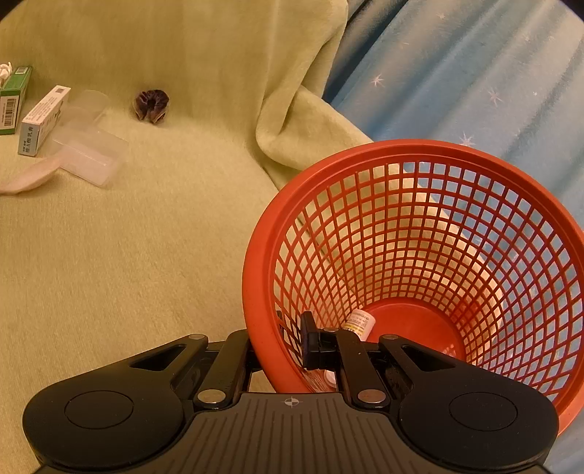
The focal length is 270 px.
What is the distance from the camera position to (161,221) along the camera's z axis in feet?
0.85

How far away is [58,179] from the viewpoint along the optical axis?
0.19m

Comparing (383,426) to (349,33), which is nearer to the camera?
(383,426)

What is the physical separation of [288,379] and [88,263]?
18.6 cm

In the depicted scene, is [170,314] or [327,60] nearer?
[170,314]

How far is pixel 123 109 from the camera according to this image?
341 mm

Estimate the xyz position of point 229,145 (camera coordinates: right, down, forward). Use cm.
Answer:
(-10.5, -19.4, 47.2)

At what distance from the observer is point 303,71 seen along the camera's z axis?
1.460 feet

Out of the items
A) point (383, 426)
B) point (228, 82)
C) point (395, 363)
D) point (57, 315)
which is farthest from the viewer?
point (228, 82)

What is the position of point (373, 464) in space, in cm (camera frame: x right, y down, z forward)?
(1.6, 3.8, 3.6)

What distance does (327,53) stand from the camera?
0.43 meters

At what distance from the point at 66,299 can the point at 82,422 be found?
0.16m

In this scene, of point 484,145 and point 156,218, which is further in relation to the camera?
point 484,145

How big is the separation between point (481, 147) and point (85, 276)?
0.60 meters

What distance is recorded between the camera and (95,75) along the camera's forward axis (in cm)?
28.8

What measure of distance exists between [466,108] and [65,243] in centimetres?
61.9

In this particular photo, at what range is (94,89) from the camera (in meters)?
0.30

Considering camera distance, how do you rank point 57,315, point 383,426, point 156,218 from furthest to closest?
point 156,218, point 57,315, point 383,426

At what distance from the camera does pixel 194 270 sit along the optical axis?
24.6cm

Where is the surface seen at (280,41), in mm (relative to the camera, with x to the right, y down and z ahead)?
(-11, -379, 388)

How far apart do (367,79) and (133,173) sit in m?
0.48

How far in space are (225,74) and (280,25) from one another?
0.454 ft

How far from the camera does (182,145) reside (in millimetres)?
375
